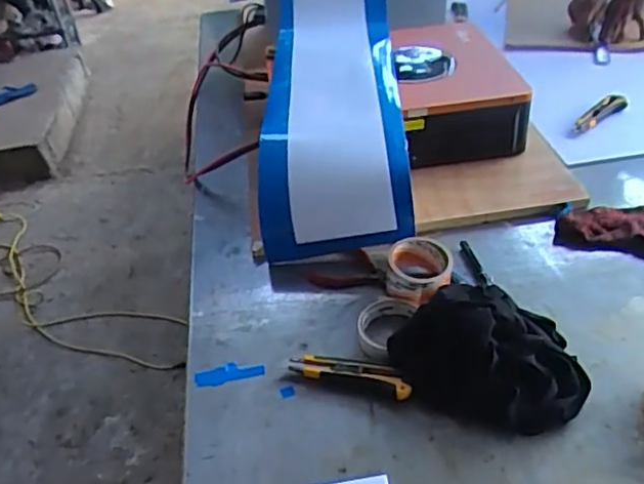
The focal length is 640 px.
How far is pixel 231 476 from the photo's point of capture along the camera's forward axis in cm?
68.6

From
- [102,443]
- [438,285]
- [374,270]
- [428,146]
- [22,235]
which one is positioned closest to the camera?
[438,285]

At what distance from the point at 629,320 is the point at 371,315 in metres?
0.323

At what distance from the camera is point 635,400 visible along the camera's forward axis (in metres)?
0.683

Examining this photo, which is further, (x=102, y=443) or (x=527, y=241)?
(x=102, y=443)

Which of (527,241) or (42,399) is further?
(42,399)

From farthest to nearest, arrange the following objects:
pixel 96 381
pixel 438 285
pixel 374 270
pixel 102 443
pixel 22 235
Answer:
pixel 22 235 > pixel 96 381 > pixel 102 443 > pixel 374 270 > pixel 438 285

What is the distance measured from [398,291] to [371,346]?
0.086 m

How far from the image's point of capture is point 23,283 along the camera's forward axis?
2127 mm

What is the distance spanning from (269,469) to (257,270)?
1.085 feet

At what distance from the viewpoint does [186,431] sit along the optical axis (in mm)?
728

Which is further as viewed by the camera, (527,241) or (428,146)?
(428,146)

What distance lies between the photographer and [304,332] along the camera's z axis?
2.742ft

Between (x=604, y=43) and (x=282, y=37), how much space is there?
737 millimetres

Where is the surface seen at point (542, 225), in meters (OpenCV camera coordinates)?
(0.331, -0.025, 0.948)

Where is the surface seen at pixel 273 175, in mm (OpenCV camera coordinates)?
(-75, -104, 1010)

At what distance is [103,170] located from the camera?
2564 mm

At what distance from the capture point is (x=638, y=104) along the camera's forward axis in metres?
1.193

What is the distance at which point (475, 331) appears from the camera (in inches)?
27.86

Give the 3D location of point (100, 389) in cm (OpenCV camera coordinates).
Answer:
(-60.4, 40.2, 178.6)

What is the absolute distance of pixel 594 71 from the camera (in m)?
1.317

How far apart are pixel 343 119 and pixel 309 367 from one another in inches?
17.20

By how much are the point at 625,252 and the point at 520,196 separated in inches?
6.78
